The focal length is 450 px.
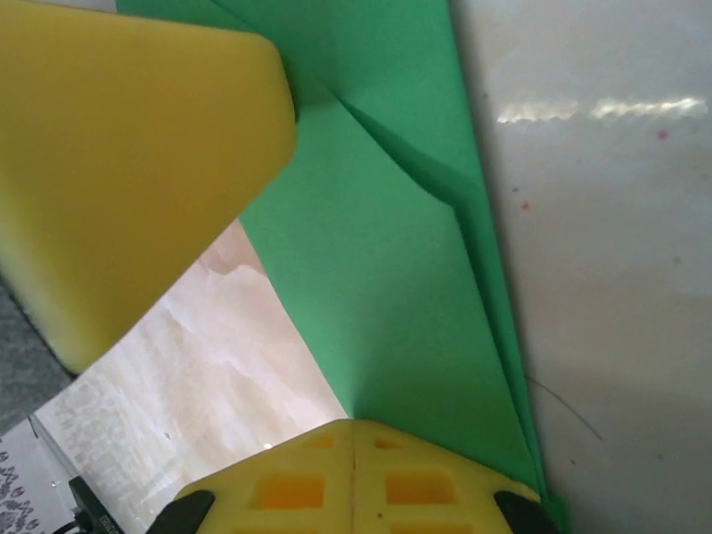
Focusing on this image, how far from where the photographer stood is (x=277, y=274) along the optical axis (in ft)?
0.30

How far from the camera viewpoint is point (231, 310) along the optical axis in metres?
0.12

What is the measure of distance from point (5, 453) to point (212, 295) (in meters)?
0.62

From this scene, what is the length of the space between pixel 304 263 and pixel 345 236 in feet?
0.04

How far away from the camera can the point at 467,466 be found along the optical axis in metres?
0.07

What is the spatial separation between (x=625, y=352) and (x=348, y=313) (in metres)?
0.04

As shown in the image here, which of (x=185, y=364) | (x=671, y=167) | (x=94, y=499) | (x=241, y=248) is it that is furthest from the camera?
(x=94, y=499)

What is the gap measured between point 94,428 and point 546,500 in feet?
1.03

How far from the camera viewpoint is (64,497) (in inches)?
20.63

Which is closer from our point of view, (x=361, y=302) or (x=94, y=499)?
(x=361, y=302)

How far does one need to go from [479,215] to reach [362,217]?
0.02 meters

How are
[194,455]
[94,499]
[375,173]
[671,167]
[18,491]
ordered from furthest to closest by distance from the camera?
[18,491], [94,499], [194,455], [375,173], [671,167]

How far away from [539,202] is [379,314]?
0.03 metres

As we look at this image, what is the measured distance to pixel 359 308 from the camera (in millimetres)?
79

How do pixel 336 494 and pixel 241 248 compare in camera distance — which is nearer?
pixel 336 494

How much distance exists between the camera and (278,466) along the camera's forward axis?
0.07 m

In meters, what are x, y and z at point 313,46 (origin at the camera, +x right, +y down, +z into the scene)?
(-0.006, -0.033, 0.067)

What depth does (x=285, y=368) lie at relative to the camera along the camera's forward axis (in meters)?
0.11

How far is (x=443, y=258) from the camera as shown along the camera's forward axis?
65mm

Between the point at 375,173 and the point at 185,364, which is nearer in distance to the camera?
the point at 375,173

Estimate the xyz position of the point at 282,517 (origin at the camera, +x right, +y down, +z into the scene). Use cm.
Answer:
(-1.0, 3.2, 5.7)

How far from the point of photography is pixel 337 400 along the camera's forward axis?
0.10m

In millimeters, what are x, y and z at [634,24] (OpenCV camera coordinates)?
(27, -24, 44)
